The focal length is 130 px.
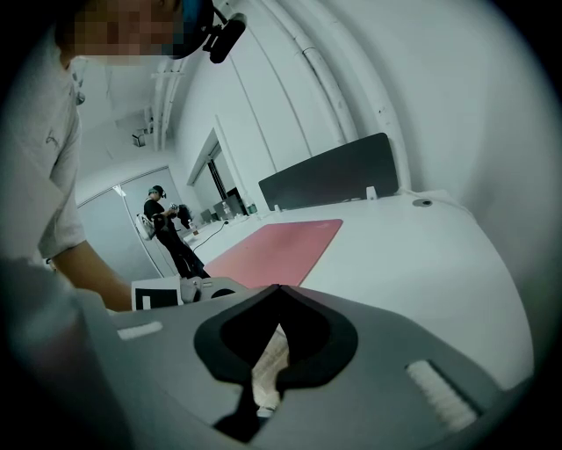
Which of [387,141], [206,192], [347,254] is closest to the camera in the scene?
[347,254]

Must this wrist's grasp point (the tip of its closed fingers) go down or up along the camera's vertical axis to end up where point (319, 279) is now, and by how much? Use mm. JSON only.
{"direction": "down", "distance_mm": 61}

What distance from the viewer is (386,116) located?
33.3cm

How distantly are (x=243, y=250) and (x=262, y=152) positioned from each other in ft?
2.46

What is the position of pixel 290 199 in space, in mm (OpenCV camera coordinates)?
(55, -140, 805)

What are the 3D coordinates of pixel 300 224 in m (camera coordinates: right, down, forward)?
(0.083, 0.012, 0.557)

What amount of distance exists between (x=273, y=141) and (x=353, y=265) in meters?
0.88

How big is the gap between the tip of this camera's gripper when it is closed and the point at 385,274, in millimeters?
206

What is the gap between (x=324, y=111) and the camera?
472 millimetres

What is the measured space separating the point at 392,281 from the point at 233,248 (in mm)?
579

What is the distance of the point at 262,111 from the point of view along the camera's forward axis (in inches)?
29.51

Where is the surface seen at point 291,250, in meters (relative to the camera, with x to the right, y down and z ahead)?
(0.030, 0.085, 0.392)

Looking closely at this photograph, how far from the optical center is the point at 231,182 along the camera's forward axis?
67.09 inches

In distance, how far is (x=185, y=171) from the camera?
7.655 feet

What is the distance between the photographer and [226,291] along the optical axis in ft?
0.65

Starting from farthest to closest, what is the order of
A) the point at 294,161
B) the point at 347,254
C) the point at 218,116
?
the point at 218,116 → the point at 294,161 → the point at 347,254

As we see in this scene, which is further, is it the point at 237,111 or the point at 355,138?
the point at 237,111

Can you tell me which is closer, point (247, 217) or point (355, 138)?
point (355, 138)

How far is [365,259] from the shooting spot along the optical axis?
239 millimetres

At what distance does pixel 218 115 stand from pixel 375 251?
5.183 feet

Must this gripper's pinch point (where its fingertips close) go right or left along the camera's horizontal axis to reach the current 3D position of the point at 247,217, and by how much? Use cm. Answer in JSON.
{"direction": "left", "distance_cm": 29.7}

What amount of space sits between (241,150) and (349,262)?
115.9 cm

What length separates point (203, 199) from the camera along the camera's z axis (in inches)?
100.78

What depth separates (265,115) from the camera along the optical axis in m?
0.75

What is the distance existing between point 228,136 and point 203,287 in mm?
1313

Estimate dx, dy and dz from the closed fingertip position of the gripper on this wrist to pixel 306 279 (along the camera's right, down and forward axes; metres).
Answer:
(0.060, 0.065, 0.152)
